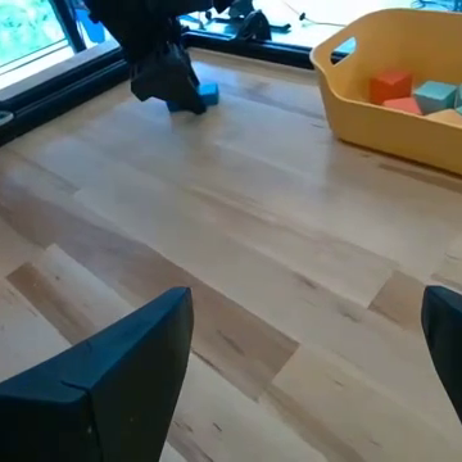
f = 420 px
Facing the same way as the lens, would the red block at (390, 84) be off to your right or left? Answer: Right
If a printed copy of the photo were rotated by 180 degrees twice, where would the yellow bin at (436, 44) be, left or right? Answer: Right
